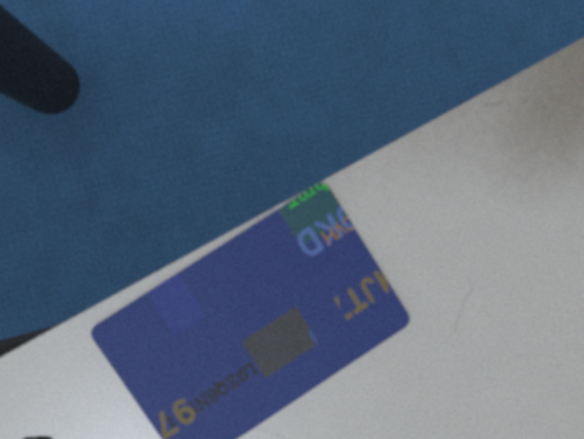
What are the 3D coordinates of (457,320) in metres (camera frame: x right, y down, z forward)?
(0.054, 0.033, 0.212)

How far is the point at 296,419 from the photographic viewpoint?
208mm

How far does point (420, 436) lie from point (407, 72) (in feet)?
3.074

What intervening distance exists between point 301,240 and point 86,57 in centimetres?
93.4

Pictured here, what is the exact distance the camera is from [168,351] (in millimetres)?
204

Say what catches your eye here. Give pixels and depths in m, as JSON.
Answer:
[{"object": "card", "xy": [251, 326], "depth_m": 0.206}]

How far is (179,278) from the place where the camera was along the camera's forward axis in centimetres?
20.4

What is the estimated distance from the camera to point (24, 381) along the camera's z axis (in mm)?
202

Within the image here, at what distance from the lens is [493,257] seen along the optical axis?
0.696 ft

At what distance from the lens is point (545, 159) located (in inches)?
8.39

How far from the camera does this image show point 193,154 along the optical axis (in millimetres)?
1059

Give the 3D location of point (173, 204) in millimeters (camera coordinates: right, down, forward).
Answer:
(-188, -23, 1058)

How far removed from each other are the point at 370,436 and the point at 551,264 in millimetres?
82

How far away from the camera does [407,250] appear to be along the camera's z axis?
0.210 m
